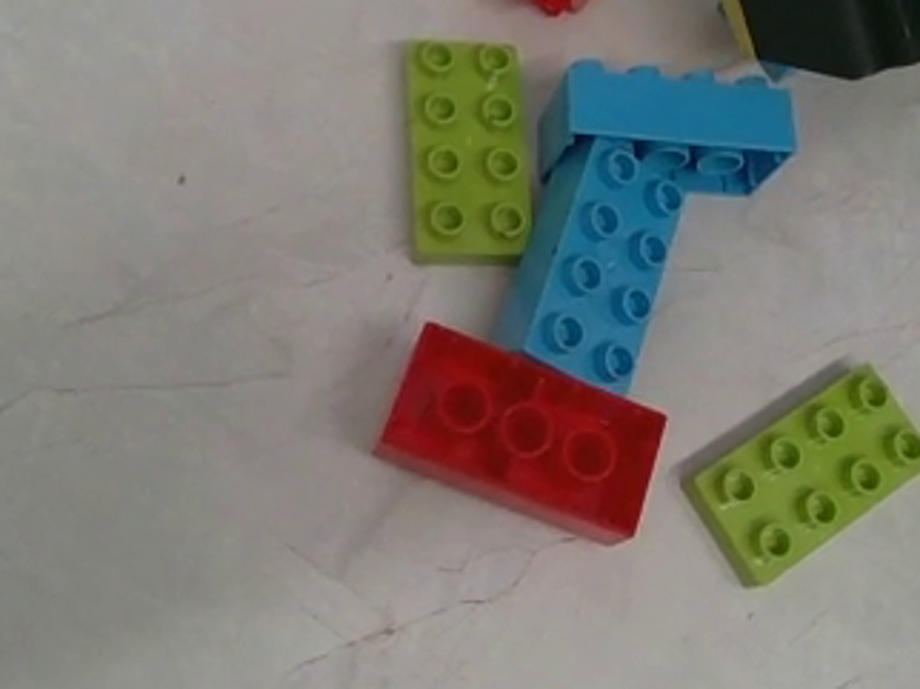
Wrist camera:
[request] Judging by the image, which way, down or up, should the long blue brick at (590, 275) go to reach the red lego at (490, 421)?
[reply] down
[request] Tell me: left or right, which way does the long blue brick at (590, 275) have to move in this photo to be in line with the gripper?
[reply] left
